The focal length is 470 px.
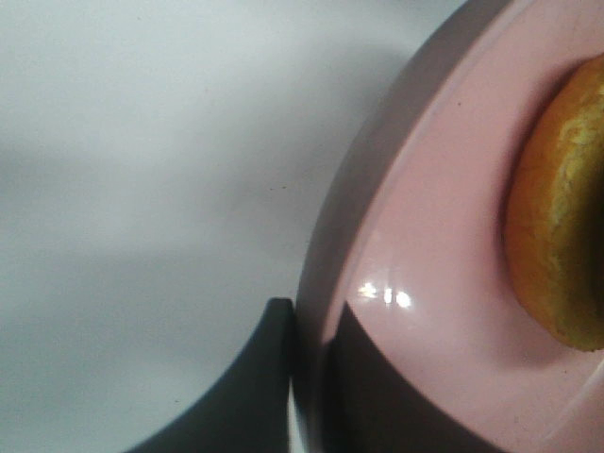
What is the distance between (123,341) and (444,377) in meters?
0.14

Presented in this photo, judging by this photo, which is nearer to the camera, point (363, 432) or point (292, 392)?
point (363, 432)

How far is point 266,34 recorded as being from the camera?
20.8 cm

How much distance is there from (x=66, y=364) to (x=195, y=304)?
0.06 meters

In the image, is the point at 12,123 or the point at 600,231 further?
the point at 12,123

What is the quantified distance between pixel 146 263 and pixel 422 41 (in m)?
0.18

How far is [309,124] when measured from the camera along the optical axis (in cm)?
23.4

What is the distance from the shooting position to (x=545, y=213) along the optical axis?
13.4cm

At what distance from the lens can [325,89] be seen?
23.3cm

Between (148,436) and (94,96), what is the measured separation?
167 mm

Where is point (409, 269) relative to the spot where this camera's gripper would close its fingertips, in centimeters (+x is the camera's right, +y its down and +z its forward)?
(2.9, -1.5, 0.8)

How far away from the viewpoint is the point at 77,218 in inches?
7.39

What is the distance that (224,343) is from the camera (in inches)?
9.73

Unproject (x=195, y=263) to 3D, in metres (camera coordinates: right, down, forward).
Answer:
(-0.050, 0.026, 0.223)

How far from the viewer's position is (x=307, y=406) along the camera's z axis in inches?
3.74

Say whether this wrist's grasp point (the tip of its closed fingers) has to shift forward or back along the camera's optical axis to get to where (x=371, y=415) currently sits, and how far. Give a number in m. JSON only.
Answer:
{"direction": "back", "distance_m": 0.051}

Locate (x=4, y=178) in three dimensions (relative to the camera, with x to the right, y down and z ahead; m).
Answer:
(-0.106, -0.011, 0.170)

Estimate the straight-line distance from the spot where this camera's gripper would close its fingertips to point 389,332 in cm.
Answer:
2.4

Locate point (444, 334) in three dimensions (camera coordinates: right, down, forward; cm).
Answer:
(4.3, 3.8, 14.2)

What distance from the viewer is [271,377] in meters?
0.08

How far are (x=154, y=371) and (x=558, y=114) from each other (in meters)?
0.20

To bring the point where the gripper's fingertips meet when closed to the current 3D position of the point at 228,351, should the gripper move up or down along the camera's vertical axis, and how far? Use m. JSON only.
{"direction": "down", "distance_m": 0.045}

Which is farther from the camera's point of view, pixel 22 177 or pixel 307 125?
pixel 307 125

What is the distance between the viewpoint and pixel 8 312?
0.18 m

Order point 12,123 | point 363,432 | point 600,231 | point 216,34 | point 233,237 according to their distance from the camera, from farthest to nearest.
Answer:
point 233,237 > point 216,34 > point 12,123 > point 600,231 > point 363,432

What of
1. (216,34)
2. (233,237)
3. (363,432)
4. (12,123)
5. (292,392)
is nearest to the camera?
(363,432)

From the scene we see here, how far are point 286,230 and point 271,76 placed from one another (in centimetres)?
7.9
